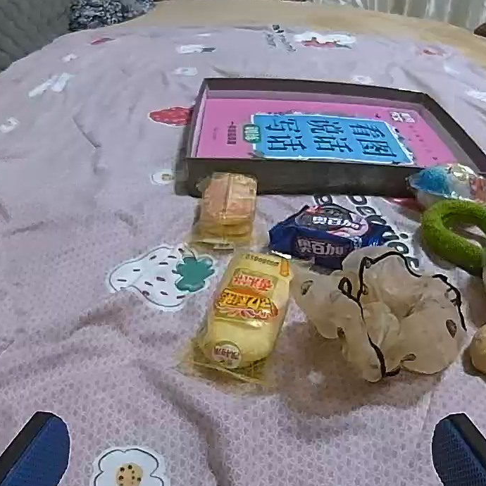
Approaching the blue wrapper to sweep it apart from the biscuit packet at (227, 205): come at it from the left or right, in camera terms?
left

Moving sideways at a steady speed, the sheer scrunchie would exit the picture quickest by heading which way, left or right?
right

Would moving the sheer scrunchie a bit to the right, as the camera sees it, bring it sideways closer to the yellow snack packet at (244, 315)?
no

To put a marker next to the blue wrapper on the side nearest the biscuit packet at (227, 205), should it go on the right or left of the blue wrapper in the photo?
left

